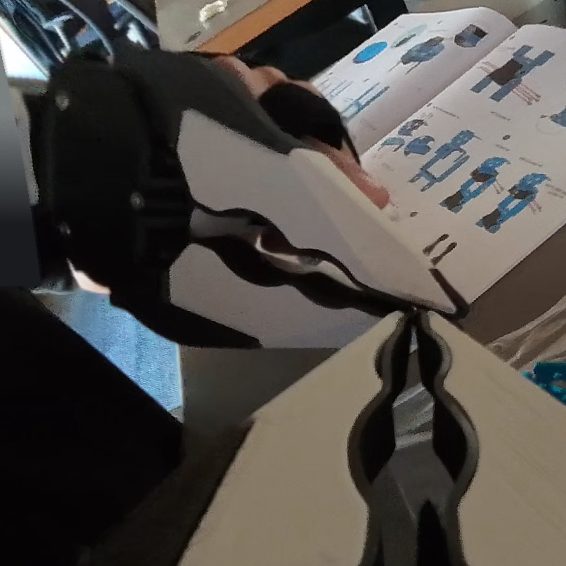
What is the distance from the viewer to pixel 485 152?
38.8 centimetres

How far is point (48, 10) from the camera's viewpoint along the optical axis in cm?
381.4

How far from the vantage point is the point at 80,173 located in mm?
220

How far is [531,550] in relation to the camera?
0.063 m

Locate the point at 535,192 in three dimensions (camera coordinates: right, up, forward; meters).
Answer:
(0.154, 0.056, 0.332)

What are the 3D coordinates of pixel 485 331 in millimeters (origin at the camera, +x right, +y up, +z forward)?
(106, -25, 279)

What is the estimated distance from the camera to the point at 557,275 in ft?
0.906

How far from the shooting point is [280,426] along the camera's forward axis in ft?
0.312

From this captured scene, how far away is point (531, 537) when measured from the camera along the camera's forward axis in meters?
0.065

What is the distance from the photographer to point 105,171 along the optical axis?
0.698 ft

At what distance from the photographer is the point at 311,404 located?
0.326 ft

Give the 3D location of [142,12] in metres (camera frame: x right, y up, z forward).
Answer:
(-0.270, 0.563, 1.442)
